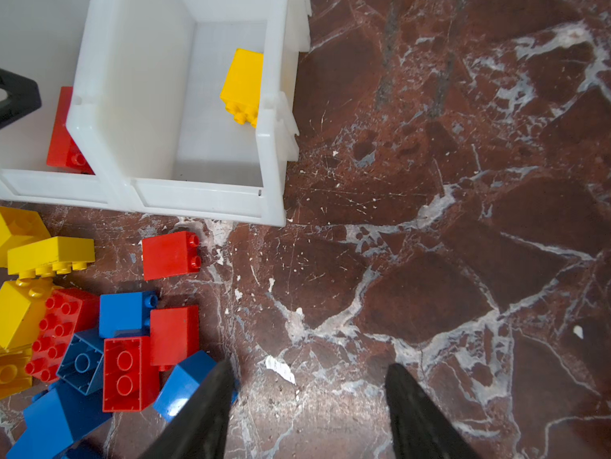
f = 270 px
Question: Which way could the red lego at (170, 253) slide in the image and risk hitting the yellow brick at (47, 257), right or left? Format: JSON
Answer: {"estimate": "left"}

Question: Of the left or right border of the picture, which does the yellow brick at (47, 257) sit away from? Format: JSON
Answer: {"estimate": "right"}

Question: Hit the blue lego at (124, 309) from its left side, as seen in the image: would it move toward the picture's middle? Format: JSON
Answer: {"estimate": "yes"}

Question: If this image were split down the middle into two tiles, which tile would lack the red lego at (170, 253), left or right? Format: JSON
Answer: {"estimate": "right"}

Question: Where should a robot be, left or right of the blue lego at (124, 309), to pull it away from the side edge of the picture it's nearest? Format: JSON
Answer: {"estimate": "right"}

